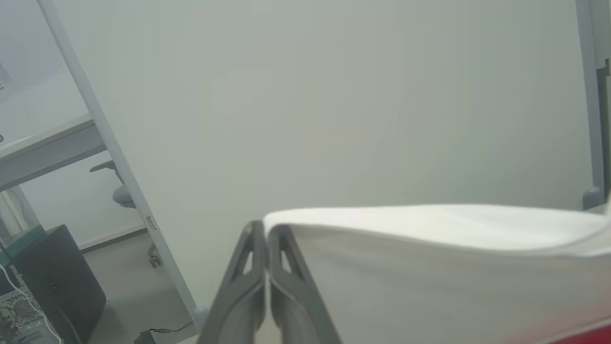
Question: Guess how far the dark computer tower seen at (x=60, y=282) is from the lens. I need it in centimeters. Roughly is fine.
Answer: It's roughly 122 centimeters from the lens.

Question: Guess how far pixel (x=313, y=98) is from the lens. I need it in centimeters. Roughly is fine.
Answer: It's roughly 66 centimeters from the lens.

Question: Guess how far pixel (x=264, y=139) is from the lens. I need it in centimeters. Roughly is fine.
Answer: It's roughly 67 centimeters from the lens.

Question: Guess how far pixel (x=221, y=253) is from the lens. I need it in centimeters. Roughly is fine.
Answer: It's roughly 72 centimeters from the lens.

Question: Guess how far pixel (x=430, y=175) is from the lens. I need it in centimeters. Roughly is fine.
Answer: It's roughly 71 centimeters from the lens.

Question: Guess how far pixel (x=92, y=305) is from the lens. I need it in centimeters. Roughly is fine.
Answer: It's roughly 143 centimeters from the lens.

